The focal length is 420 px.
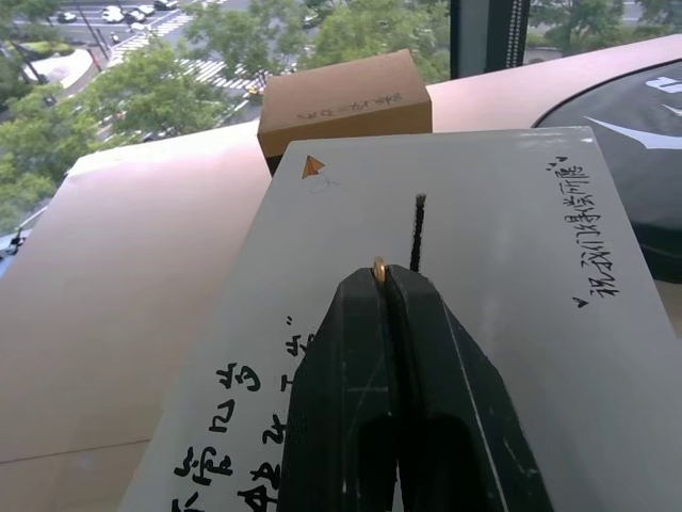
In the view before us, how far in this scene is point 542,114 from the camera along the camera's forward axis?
0.321 meters

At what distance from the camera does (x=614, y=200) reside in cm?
12.7

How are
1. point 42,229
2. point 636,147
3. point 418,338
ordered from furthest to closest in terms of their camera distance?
point 42,229
point 636,147
point 418,338

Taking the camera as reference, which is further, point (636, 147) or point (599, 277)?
point (636, 147)

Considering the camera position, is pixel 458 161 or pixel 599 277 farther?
pixel 458 161

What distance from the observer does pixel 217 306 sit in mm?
121

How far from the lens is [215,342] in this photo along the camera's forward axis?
0.113 meters

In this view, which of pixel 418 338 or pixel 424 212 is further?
pixel 424 212

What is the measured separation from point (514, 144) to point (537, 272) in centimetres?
6.2

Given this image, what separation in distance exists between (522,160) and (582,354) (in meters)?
0.077

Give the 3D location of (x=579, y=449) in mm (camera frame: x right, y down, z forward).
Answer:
(47, 38, 83)

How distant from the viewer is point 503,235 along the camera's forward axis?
0.413 ft

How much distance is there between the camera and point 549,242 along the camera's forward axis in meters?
0.121

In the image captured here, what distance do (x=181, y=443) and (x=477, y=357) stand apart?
6.9cm

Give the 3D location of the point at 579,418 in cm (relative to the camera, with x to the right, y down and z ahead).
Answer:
(5.0, 3.3, 8.7)

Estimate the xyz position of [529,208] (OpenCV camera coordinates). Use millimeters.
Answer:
(59, -16, 132)

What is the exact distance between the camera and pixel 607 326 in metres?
0.100

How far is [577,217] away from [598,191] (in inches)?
0.57

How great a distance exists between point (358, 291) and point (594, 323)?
61 mm

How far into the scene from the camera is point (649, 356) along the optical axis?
0.093 metres

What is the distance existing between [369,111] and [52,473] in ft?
0.881

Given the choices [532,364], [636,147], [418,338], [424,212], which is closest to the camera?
[418,338]

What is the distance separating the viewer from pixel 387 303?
0.083 m
